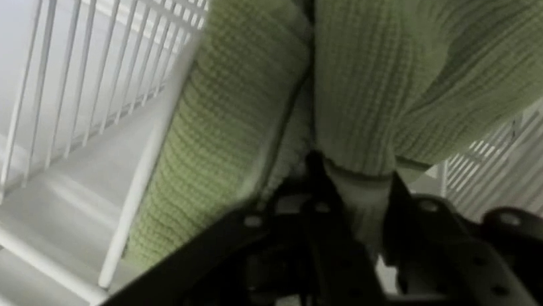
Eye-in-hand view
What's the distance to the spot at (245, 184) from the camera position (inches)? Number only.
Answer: 6
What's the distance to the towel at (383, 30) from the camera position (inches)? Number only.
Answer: 4
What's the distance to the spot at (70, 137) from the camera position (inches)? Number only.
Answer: 10
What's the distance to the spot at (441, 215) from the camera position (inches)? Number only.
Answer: 5
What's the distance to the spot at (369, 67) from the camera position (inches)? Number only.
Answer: 5
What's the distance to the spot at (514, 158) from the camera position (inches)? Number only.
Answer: 10
